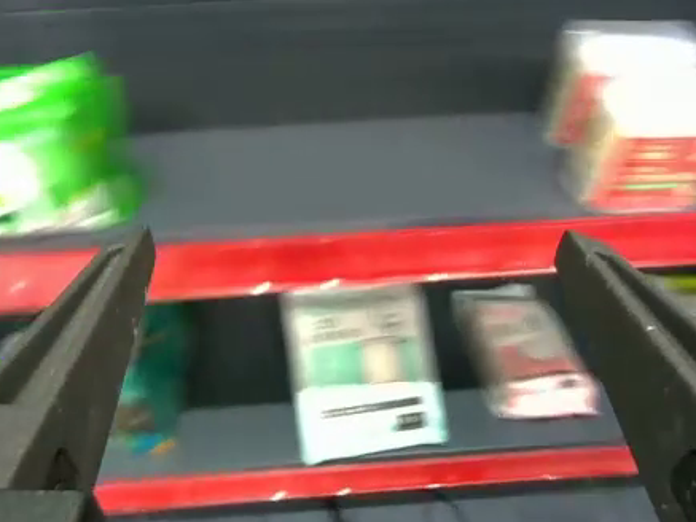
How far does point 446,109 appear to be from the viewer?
1.548 ft

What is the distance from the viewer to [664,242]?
0.382m

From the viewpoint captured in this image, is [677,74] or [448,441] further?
[448,441]

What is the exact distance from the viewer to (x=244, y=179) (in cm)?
39.3

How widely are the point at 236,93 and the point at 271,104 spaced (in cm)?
4.1

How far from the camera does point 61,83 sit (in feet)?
0.960

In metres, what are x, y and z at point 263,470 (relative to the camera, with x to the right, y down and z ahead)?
(-0.100, 0.251, 0.618)

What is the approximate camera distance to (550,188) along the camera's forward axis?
1.292 ft

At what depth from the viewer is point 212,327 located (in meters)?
0.760

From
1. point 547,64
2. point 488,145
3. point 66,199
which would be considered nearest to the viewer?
point 66,199

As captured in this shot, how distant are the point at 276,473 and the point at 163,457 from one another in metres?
0.140

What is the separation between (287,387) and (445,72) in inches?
17.24

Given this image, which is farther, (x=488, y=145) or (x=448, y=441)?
(x=448, y=441)

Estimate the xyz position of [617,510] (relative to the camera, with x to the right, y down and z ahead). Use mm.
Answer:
(504, 467, 995)

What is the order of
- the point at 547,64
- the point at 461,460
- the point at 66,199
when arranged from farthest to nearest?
1. the point at 461,460
2. the point at 547,64
3. the point at 66,199

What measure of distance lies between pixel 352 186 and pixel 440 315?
0.452m

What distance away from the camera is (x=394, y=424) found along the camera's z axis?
63.8 cm

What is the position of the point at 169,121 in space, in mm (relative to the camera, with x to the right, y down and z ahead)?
(-155, -121, 450)

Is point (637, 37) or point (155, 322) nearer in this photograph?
point (637, 37)

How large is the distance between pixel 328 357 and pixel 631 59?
43.4 cm

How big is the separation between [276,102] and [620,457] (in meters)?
0.615

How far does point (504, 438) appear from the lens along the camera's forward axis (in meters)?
0.670

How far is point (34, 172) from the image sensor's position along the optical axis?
0.299m
